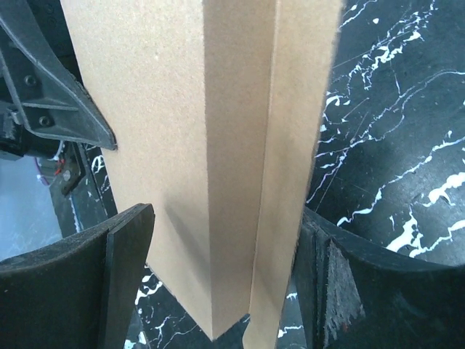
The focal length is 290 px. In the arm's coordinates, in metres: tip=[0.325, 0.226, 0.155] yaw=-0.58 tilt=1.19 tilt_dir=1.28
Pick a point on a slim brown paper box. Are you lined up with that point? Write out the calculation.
Slim brown paper box: pixel (207, 89)
Where the gripper would land, going straight down: (217, 209)
Gap right in the image ≈ 0.034 m, ignoring height (the point only appears left of the landing spot because of the viewpoint)
Gap up in the image ≈ 0.034 m
Image right, in the arm's axes = (cos(yaw), sin(yaw)) = (cos(-0.58), sin(-0.58)) = (0.836, -0.548)
Image up, in the arm's axes = (-sin(yaw), cos(yaw)) = (0.548, 0.836)
Move = gap right · image right + gap up · image up = 0.034 · (0.836, -0.548) + 0.034 · (0.548, 0.836) = (0.047, 0.010) m
New position = tip + move = (0.325, 0.226) + (0.047, 0.010) = (0.372, 0.236) m
Length of the move = √(0.047² + 0.010²) = 0.048 m
Lined up (within 0.02 m)? 0.048 ≥ 0.02, so no
